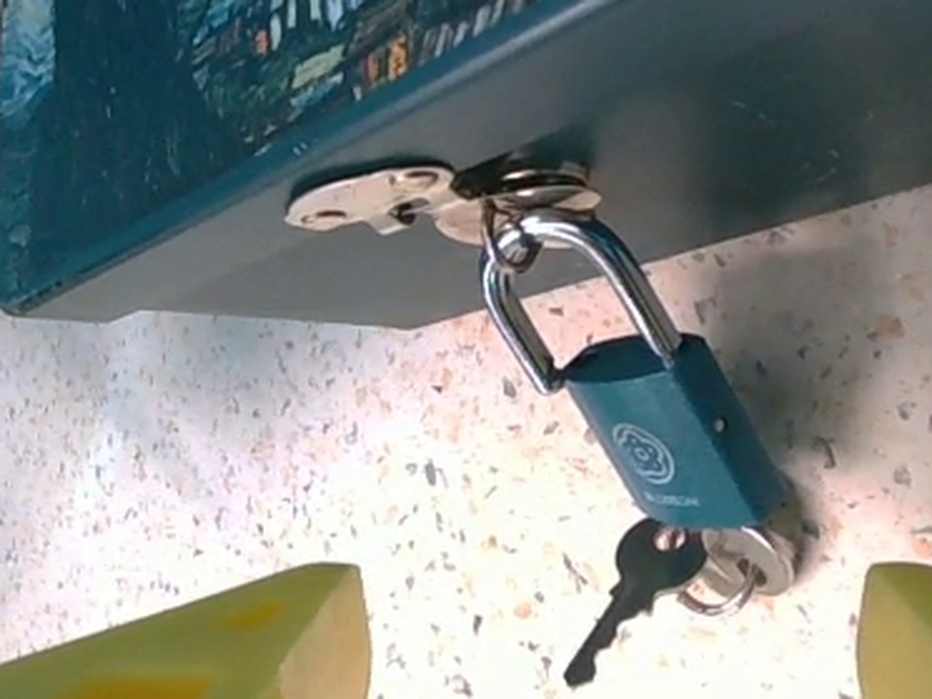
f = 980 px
left-right and up-down from the gripper axis to the hasp located at [407, 196] (metres):
left: 0.02 and up: 0.03
fingertip plane to the small blue-grey padlock located at [667, 434] (metres):
0.03
the key located at [742, 562] lateral offset from jaws (metres):
right: 0.02
